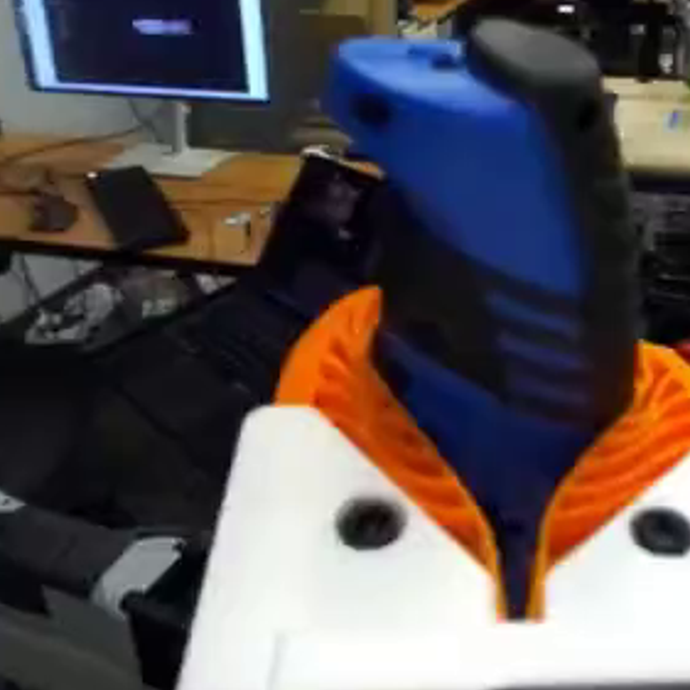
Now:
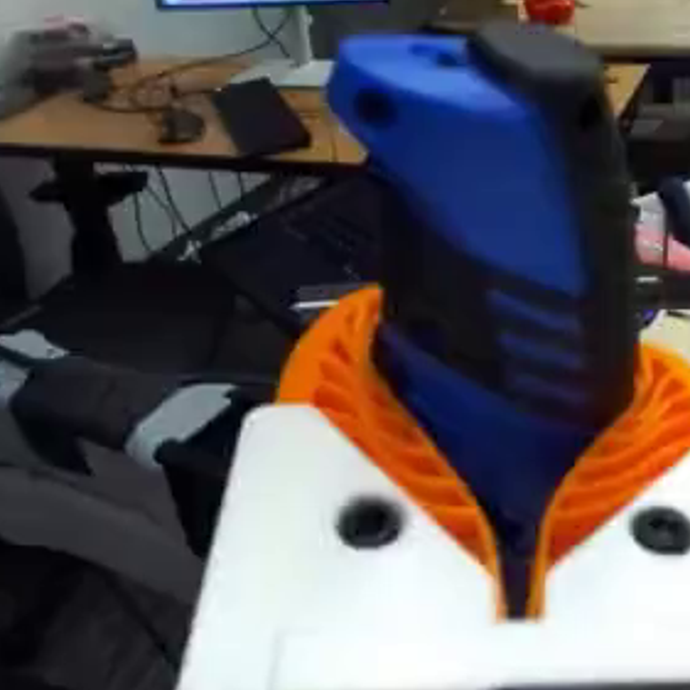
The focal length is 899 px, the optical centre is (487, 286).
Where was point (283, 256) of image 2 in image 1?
[173, 369]
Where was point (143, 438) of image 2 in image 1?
[108, 588]
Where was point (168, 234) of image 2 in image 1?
[17, 304]
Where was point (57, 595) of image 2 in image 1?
out of view
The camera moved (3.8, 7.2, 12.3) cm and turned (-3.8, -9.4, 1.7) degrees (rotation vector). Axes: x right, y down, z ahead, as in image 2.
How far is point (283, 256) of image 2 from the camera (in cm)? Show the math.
In image 1: (173, 369)
Lens distortion: small
Corrected for the turn = (173, 369) rotated by (3.8, 9.4, -1.7) degrees = (333, 314)
Parallax in y = 314 - 256 = 58 px
Pixels from centre = 314 - 286 = 28 px
Depth = (focal length * move down - pixels from centre * move ahead) / parallax = (899 * 7.2 - 28 * 12.3) / 58 = (6472.8 - 344.4) / 58 = 6128.4 / 58 = 105.7 cm
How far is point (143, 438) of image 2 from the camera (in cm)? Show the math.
In image 1: (108, 588)
Lens distortion: small
Corrected for the turn = (108, 588) rotated by (3.8, 9.4, -1.7) degrees = (285, 517)
Parallax in x = 285 - 143 = 142 px
Pixels from centre = 285 - 487 = -202 px
Depth = (focal length * move right - pixels from centre * move ahead) / parallax = (899 * 3.8 - (-202) * 12.3) / 142 = (3416.2 - (-2484.6)) / 142 = 5900.8 / 142 = 41.6 cm
